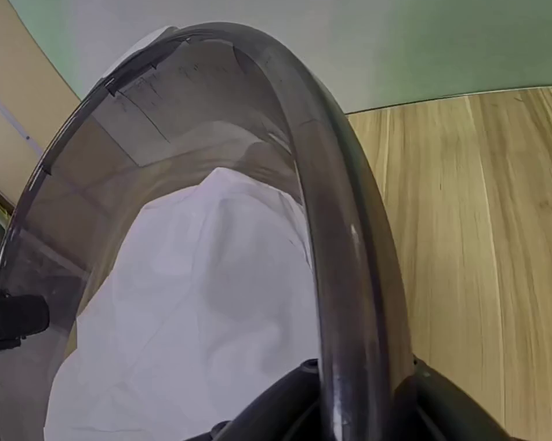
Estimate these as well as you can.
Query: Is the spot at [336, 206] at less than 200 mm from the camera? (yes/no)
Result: yes
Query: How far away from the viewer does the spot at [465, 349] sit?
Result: 263 mm
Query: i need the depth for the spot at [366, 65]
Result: 458 mm
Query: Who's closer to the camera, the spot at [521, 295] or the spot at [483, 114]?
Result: the spot at [521, 295]
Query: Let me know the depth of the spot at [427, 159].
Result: 407 mm
